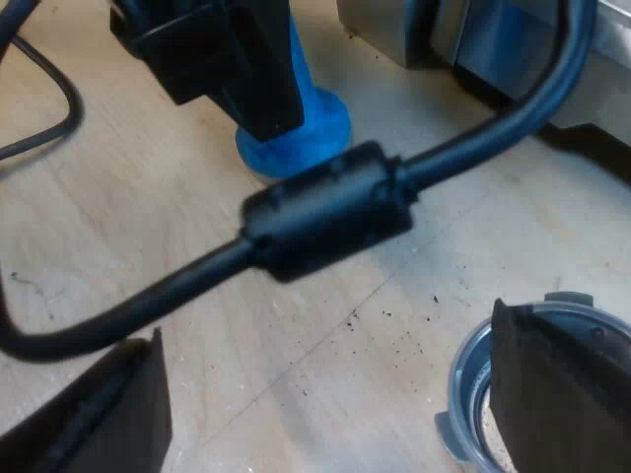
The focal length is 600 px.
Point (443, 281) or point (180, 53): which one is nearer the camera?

Point (180, 53).

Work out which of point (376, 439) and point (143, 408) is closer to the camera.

Point (143, 408).

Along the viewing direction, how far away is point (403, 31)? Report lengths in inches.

10.5 inches.

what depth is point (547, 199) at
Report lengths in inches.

9.3 inches.

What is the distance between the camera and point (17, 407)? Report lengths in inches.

8.7 inches.

